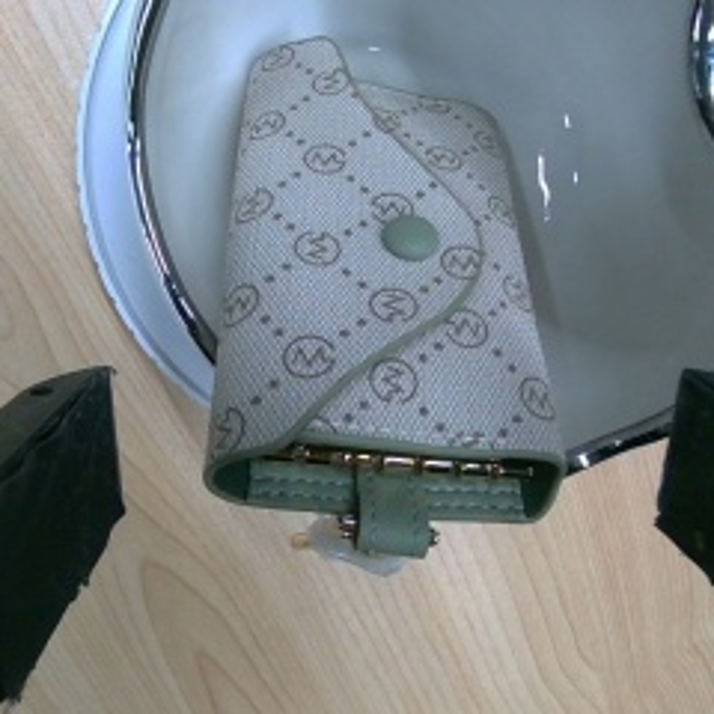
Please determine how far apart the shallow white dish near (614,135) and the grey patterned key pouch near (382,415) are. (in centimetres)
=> 8.7 centimetres
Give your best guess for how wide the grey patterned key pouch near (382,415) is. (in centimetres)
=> 5.7 centimetres
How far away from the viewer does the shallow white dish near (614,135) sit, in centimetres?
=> 14.2 centimetres
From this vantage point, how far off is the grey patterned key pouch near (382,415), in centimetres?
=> 10.6 centimetres
